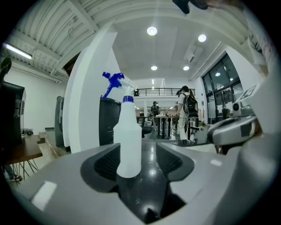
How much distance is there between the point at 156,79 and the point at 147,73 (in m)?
1.136

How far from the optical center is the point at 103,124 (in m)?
0.909

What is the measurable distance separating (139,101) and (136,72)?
309.6 cm

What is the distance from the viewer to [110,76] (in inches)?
6.15

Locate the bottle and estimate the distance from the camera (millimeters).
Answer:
[129, 143], 144 millimeters

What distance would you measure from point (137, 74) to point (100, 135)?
7.060m

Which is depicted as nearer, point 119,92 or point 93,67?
point 93,67

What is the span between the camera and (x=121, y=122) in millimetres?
159

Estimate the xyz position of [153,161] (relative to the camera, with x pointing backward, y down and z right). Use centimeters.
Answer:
(-22.2, 18.9, 5.0)

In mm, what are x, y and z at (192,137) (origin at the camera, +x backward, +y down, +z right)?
(-370, 168, 354)

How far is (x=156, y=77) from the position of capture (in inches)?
249.65

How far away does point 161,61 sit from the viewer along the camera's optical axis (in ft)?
16.103

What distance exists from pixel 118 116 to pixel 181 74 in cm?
764.6

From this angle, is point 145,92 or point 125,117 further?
point 145,92

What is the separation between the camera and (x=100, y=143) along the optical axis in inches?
33.22

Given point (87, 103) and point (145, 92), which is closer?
point (87, 103)

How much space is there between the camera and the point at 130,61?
5.005 meters

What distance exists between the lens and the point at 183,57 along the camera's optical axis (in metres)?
3.956
